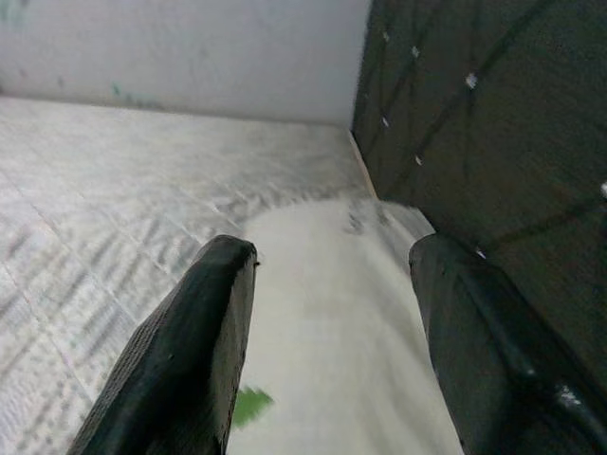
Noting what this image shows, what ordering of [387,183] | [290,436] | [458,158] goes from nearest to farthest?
1. [290,436]
2. [458,158]
3. [387,183]

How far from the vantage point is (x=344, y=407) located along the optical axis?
32.2 cm

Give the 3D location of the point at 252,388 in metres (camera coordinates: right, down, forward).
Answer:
(-0.048, 0.154, 0.361)

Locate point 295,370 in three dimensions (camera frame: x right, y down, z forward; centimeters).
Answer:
(-0.8, 13.6, 35.7)

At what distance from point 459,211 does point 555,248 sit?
0.642 ft

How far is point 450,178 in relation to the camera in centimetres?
59.5

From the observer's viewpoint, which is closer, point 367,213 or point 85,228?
point 367,213

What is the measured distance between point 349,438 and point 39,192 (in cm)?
86.0

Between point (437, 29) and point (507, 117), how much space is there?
303mm

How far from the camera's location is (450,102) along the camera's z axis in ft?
1.99

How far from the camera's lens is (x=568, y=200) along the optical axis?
14.05 inches

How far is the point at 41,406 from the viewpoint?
0.46m

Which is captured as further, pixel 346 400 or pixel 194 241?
pixel 194 241

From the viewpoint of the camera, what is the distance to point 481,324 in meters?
0.07

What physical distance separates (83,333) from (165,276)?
15.2cm

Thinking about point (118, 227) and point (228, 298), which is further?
point (118, 227)

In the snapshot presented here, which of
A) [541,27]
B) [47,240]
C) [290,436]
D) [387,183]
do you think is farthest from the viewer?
[387,183]

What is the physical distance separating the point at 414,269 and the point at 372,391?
0.863 ft

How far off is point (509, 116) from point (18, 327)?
71.2 centimetres

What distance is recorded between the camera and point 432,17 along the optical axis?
0.70 m

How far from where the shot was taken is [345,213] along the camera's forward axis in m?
0.58

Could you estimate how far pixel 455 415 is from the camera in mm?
78

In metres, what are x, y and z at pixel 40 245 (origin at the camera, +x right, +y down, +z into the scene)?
(-0.482, 0.040, 0.705)
